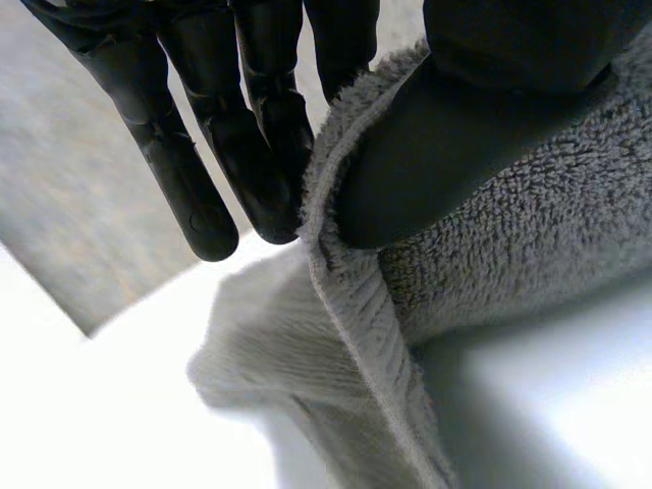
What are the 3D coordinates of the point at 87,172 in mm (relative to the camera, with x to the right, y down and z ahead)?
(-347, -109, 574)

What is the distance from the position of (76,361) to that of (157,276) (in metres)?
0.163

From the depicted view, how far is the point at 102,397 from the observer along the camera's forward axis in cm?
37.5

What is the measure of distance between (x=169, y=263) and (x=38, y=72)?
311 mm

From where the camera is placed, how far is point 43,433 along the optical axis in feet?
1.230

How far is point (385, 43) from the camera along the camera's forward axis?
64.2 cm

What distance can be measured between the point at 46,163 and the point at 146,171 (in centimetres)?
13.1

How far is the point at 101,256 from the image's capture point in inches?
23.86

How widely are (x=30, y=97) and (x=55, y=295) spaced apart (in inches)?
11.21

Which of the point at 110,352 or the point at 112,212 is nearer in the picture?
the point at 110,352

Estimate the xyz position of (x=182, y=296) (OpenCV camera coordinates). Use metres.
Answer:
(-0.190, 0.065, 0.527)

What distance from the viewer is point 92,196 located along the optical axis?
583 millimetres

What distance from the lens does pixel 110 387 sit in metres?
0.388

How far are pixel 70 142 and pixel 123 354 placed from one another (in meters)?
0.319

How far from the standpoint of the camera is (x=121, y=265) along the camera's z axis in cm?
61.6

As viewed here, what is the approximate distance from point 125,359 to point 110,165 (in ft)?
0.977

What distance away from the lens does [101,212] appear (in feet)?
1.940

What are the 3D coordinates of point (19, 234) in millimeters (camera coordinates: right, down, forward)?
(-443, -19, 571)

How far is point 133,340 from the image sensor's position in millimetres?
475

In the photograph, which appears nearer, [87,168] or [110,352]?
[110,352]
